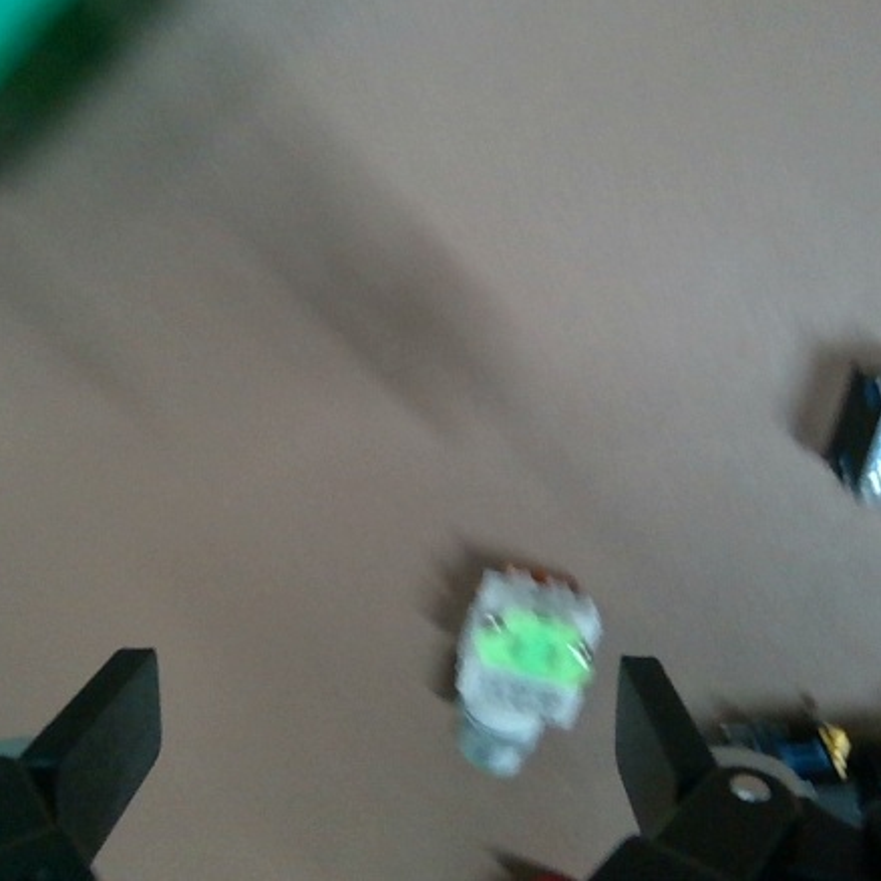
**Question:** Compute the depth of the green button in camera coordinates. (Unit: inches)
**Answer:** It's roughly 9.4 inches from the lens.

